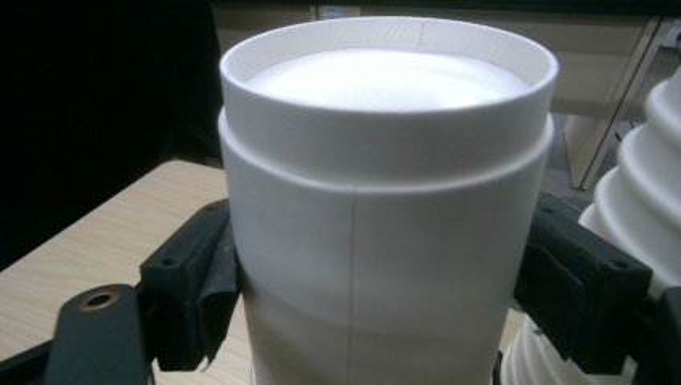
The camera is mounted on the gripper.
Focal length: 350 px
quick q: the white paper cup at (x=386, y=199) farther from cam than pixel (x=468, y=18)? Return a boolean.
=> false
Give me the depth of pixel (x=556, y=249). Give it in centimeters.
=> 7.6 cm
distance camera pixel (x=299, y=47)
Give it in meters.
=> 0.084 m
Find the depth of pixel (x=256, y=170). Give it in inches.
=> 2.1 in
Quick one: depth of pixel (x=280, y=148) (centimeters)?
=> 5.1 cm
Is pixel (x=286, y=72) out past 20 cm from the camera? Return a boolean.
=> false
